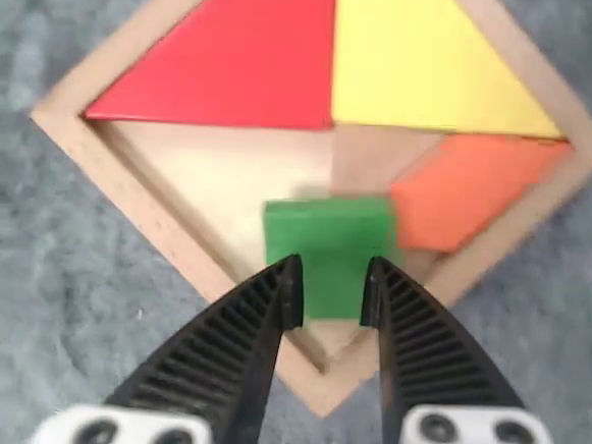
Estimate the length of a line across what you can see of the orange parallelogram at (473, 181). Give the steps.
True size ≈ 3.0 cm
Edge pixels: (441, 142), (500, 214)
Apparent size = √((500 - 441)² + (214 - 142)²) = 93 px
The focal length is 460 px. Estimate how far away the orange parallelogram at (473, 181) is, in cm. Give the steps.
Depth = focal length × true size / apparent size = 460 × 3.0 / 93 = 14.8 cm
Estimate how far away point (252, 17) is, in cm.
14.1
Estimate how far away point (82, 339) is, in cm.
15.1
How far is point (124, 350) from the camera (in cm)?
15.2
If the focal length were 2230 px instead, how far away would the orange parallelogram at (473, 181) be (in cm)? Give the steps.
Depth = focal length × true size / apparent size = 2230 × 3.0 / 93 = 71.9 cm
